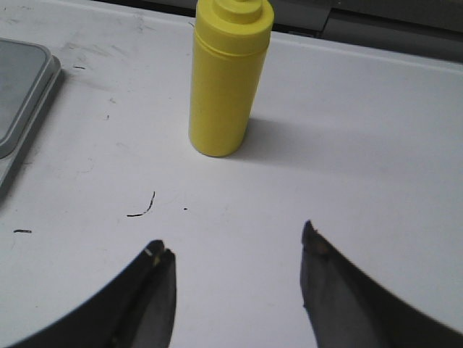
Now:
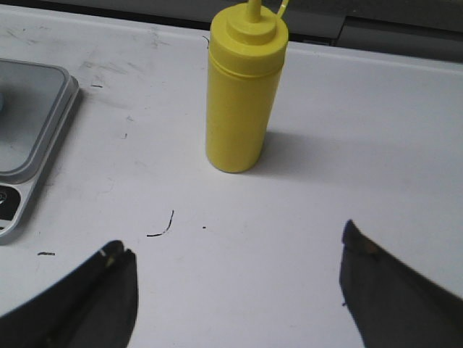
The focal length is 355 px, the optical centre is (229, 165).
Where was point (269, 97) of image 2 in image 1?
[253, 78]
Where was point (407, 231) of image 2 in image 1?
[383, 217]
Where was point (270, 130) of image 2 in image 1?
[254, 117]
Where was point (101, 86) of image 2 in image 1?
[84, 68]
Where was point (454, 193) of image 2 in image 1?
[429, 182]
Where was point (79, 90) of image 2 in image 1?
[61, 71]
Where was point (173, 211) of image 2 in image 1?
[154, 192]
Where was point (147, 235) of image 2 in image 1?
[127, 215]
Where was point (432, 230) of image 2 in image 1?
[408, 217]
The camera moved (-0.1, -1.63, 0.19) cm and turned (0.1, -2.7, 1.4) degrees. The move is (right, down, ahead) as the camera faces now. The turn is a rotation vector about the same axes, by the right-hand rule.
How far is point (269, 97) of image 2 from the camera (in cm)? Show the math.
In image 1: (253, 78)
Lens distortion: small
Without the rotation = (253, 78) rotated by (-0.1, 2.7, -1.4) degrees = (268, 78)
Parallax in y = 78 - 97 = -19 px
Pixels from centre = 78 - 165 = -87 px
Depth = (focal length * move down - pixels from centre * move ahead) / parallax = (355 * (-1.63) - (-87) * 0.19) / (-19) = (-578.65 - (-16.53)) / (-19) = -562.12 / (-19) = 29.6 cm
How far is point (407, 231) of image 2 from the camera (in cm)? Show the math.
In image 1: (383, 217)
Lens distortion: small
Without the rotation = (383, 217) rotated by (-0.1, 2.7, -1.4) degrees = (405, 215)
Parallax in y = 215 - 231 = -16 px
Pixels from centre = 215 - 165 = 50 px
Depth = (focal length * move down - pixels from centre * move ahead) / parallax = (355 * (-1.63) - 50 * 0.19) / (-16) = (-578.65 - 9.5) / (-16) = -588.15 / (-16) = 36.8 cm
